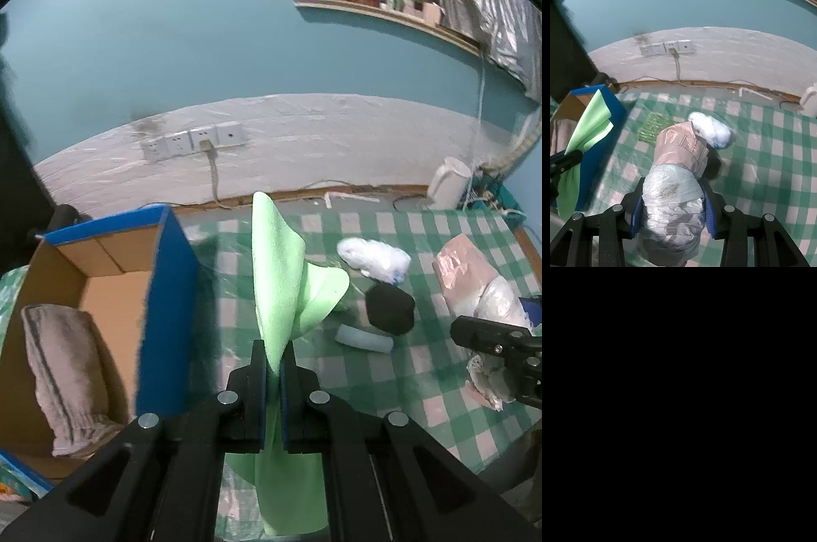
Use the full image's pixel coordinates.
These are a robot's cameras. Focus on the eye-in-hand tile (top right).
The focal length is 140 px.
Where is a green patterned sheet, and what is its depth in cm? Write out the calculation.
Position in the image: (652, 127)
Endpoints: (646, 143), (663, 116)
Size in the image = sqrt((663 - 646)**2 + (143 - 116)**2) = 32 px
Physical size ~ 7.2 cm
Distance = focal length * physical size / size in the image = 140 * 7.2 / 32 = 31.5 cm
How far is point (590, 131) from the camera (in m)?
0.159
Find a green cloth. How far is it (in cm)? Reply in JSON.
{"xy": [593, 122], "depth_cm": 16.1}
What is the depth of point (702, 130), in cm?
26.2
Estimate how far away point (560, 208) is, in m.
0.126
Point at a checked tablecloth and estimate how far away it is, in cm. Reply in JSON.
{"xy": [770, 158], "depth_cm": 24.1}
